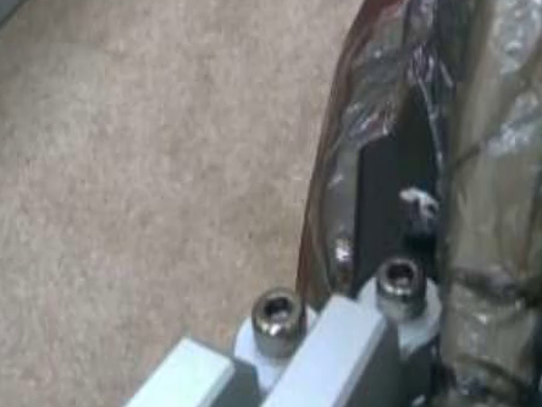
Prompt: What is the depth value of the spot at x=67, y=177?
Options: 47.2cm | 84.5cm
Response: 47.2cm

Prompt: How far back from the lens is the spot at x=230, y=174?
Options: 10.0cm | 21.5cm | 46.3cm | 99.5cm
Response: 46.3cm

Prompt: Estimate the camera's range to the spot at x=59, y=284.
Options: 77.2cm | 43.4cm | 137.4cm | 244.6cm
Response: 43.4cm

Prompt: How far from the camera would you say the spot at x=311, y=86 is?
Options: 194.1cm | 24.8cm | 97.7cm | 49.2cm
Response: 49.2cm

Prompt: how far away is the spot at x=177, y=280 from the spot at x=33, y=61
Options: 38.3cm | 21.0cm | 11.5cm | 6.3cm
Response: 21.0cm

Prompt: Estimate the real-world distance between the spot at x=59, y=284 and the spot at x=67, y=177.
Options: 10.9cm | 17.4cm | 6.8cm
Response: 6.8cm

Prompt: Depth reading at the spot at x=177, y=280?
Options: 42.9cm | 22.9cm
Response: 42.9cm

